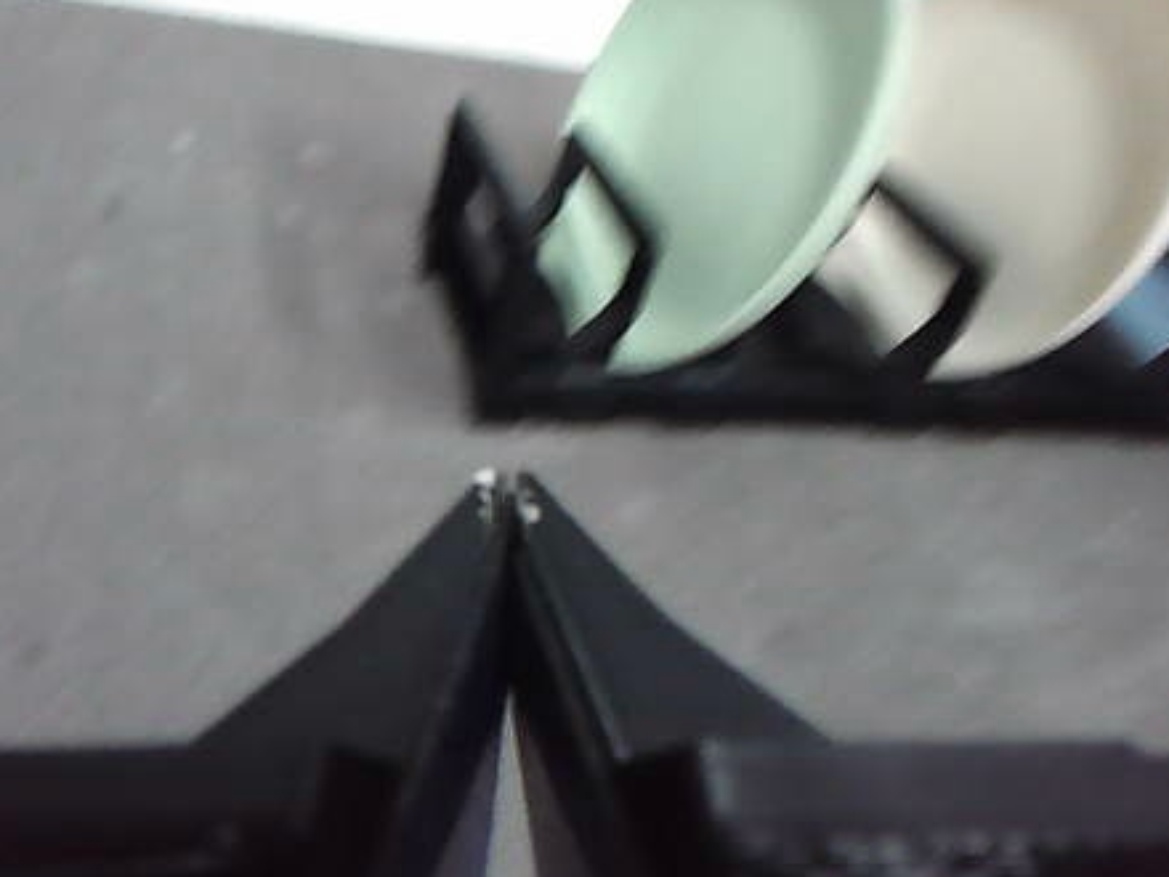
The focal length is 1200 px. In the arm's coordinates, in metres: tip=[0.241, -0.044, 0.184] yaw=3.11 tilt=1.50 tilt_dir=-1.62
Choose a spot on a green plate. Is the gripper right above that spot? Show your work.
Green plate: pixel (747, 110)
Going straight down, the gripper lands: below the picture
Gap right in the picture ~ 0.108 m
Gap up in the picture ~ 0.357 m
Picture right, in the arm's axes = (cos(yaw), sin(yaw)) = (cos(3.11), sin(3.11)) = (-1.000, 0.032)
Picture up, in the arm's axes = (-sin(yaw), cos(yaw)) = (-0.032, -1.000)
Move = gap right * picture right + gap up * picture up = 0.108 * (-1.000, 0.032) + 0.357 * (-0.032, -1.000) = (-0.119, -0.354) m
Goal = tip + move = (0.241, -0.044) + (-0.119, -0.354) = (0.122, -0.398) m
Length of the move = sqrt((-0.119)**2 + (-0.354)**2) = 0.373 m
Lined up (within 0.02 m)? 0.373 >= 0.02, so no
